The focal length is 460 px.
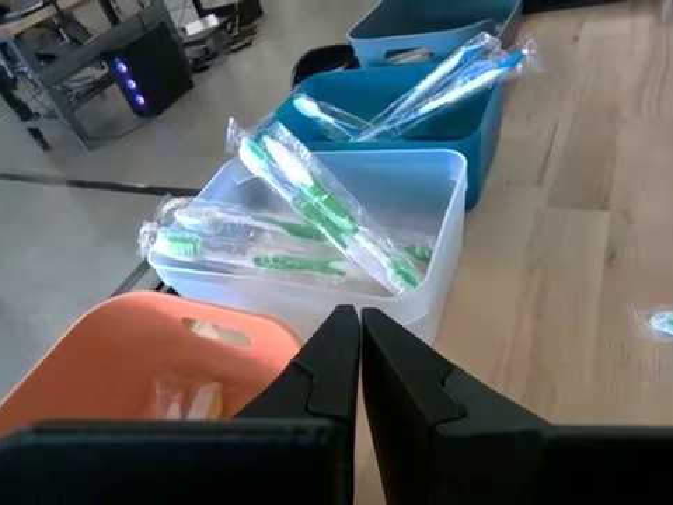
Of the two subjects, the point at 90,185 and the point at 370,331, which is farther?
the point at 90,185

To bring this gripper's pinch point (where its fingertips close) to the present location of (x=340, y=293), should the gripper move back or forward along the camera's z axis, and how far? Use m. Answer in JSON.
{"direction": "forward", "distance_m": 0.123}

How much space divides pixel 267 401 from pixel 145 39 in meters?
3.873

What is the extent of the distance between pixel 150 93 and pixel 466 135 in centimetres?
355.9

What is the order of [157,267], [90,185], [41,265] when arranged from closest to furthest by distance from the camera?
[157,267], [41,265], [90,185]

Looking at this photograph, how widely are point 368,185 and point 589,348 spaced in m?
0.173

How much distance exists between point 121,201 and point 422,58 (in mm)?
2494

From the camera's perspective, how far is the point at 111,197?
262.2cm

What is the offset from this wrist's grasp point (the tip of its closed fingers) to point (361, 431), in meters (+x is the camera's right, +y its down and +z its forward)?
(0.008, 0.075, 0.131)

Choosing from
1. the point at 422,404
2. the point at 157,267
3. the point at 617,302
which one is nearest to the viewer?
the point at 422,404

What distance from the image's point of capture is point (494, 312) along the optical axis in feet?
0.901

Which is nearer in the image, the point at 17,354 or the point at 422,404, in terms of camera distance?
the point at 422,404

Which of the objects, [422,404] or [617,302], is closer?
[422,404]

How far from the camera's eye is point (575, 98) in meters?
0.418

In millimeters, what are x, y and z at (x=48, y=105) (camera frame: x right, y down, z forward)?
(-2348, -1194, 3566)

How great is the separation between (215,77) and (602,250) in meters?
3.904

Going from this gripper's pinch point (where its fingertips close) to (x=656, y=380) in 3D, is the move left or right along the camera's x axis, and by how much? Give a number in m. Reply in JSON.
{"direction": "right", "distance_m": 0.148}

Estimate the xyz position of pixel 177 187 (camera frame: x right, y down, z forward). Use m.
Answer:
(-0.889, -0.363, 2.492)

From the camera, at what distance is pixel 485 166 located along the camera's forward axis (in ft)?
1.127

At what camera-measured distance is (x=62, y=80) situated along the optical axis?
3.124 metres

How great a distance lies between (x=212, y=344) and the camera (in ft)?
0.796

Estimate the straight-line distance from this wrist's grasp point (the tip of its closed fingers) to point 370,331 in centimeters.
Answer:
2.0

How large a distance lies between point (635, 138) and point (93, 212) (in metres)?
2.721

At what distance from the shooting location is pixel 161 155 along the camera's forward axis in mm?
2883

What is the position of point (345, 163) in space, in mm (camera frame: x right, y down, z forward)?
(6, -64, 327)

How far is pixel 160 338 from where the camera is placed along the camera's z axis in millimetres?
253

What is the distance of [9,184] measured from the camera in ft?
10.515
